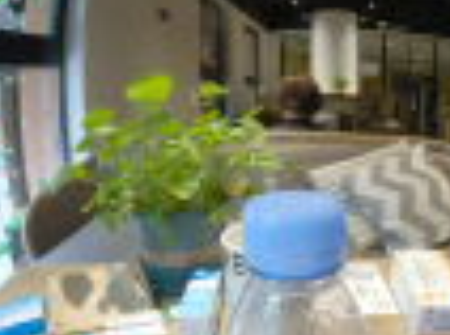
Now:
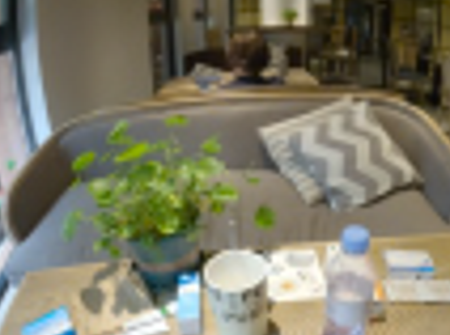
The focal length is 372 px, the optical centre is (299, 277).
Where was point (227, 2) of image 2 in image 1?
[278, 70]
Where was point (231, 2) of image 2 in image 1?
[282, 70]
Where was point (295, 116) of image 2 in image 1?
[347, 159]
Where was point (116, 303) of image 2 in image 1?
[106, 297]
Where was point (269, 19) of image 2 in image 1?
[319, 87]
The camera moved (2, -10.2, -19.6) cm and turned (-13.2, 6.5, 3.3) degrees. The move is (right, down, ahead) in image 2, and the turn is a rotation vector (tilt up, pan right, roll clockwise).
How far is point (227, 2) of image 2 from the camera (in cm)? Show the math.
Match in image 1: (278, 70)
Lens distortion: too large to triangulate
Depth ≈ 469.1 cm
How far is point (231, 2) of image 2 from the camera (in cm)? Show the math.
Match in image 1: (282, 70)
Lens distortion: too large to triangulate
Depth ≈ 470.4 cm
